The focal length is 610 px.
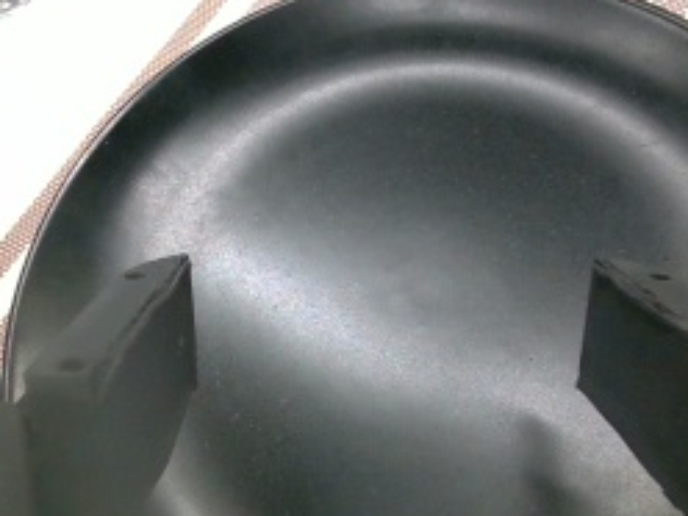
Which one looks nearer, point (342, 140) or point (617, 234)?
point (617, 234)

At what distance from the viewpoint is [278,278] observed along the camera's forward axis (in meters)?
0.17

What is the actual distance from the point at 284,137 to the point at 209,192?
0.098 ft

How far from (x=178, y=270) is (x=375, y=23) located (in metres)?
0.13

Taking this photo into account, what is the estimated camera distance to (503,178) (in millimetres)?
174

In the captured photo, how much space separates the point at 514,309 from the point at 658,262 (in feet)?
0.13

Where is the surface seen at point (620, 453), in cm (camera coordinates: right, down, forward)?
(6.2, 4.4, 13.6)

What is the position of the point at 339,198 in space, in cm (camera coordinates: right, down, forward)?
(-0.1, -1.8, 18.1)

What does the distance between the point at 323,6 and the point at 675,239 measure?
12.6cm

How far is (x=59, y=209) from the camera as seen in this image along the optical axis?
0.569 ft

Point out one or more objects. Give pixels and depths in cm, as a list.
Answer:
- black plate (445,134): 18.4 cm

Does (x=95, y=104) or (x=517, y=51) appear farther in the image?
(x=95, y=104)

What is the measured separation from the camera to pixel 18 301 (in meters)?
0.16

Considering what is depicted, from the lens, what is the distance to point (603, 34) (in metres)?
0.17

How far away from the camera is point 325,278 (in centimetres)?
17.1

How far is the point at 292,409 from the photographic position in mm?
155

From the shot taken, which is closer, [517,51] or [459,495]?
[459,495]

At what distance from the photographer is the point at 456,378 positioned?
0.15 meters
